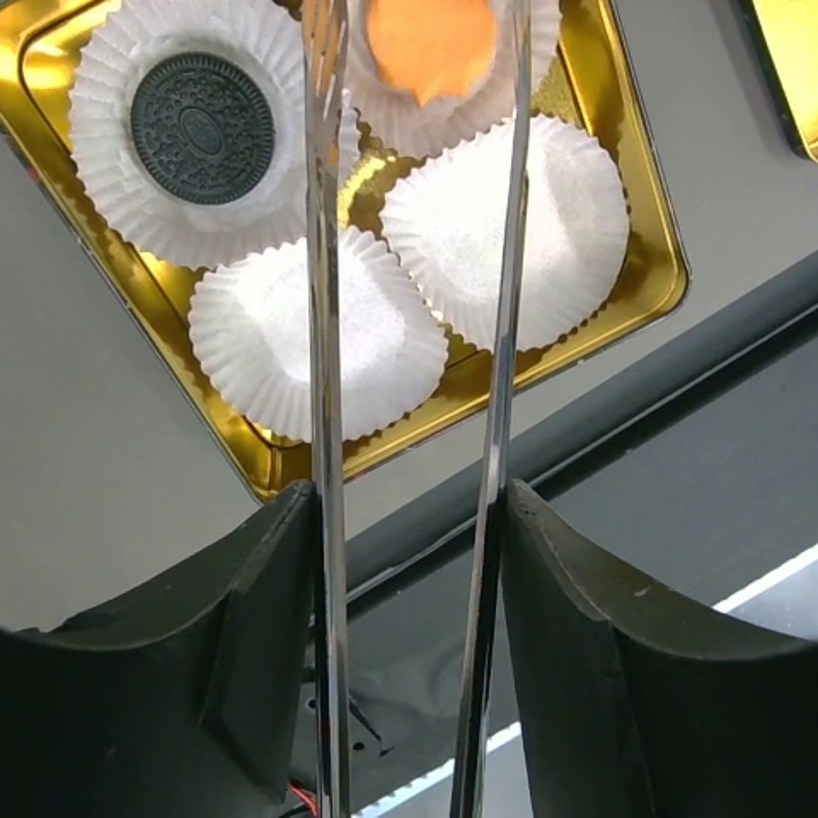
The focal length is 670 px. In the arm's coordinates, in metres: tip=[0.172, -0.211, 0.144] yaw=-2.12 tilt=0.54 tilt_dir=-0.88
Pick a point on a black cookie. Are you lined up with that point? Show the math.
Black cookie: pixel (201, 126)
Where the gripper would land: (354, 359)
Gap right in the picture ~ -0.047 m
Gap up in the picture ~ 0.082 m
Picture right, in the arm's axes = (cos(yaw), sin(yaw)) = (cos(-2.12), sin(-2.12)) = (-0.522, -0.853)
Picture up, in the arm's axes = (-sin(yaw), cos(yaw)) = (0.853, -0.522)
Move = gap right * picture right + gap up * picture up = -0.047 * (-0.522, -0.853) + 0.082 * (0.853, -0.522) = (0.094, -0.003) m
Target = tip + move = (0.172, -0.211) + (0.094, -0.003) = (0.266, -0.214) m
Distance to move = sqrt(0.094**2 + (-0.003)**2) = 0.094 m
Lined up (within 0.02 m)? 0.094 >= 0.02, so no
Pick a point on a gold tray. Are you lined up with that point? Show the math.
Gold tray: pixel (21, 46)
Where the gripper would land: (354, 359)
Gap right in the picture ~ -0.098 m
Gap up in the picture ~ 0.104 m
Picture right, in the arm's axes = (cos(yaw), sin(yaw)) = (cos(-2.12), sin(-2.12)) = (-0.522, -0.853)
Picture up, in the arm's axes = (-sin(yaw), cos(yaw)) = (0.853, -0.522)
Move = gap right * picture right + gap up * picture up = -0.098 * (-0.522, -0.853) + 0.104 * (0.853, -0.522) = (0.140, 0.029) m
Target = tip + move = (0.172, -0.211) + (0.140, 0.029) = (0.312, -0.182) m
Distance to move = sqrt(0.140**2 + 0.029**2) = 0.143 m
Lined up (within 0.02 m)? 0.143 >= 0.02, so no
